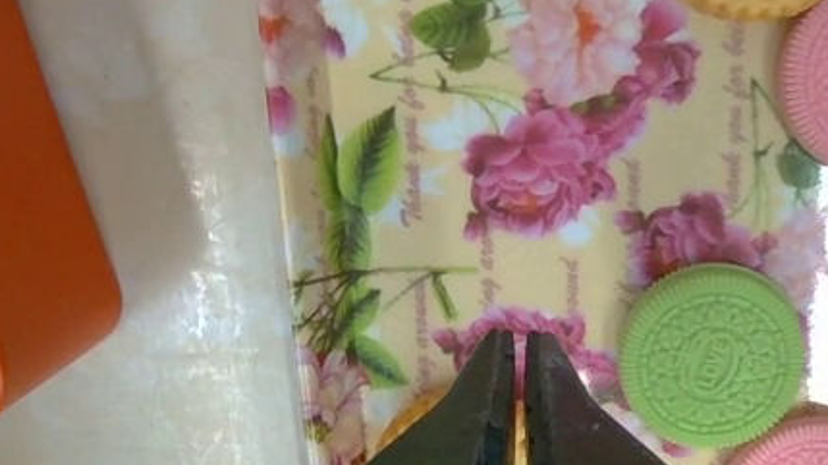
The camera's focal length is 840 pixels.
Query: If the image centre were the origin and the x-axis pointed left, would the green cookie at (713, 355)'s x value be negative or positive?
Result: negative
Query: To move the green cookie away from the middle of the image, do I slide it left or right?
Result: right
